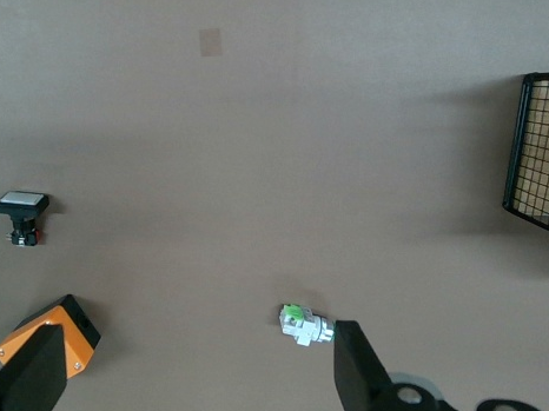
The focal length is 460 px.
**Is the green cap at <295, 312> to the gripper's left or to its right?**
right

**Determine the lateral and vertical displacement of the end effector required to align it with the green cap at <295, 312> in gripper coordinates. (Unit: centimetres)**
right by 8.5 cm; down by 14.9 cm

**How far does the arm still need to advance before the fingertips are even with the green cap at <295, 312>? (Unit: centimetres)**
approximately 36.1 cm

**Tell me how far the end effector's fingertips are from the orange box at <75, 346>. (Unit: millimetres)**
approximately 408 mm

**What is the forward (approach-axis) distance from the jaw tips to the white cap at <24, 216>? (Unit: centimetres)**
approximately 34.0 cm

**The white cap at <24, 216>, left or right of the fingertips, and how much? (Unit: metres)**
left by 0.221 m

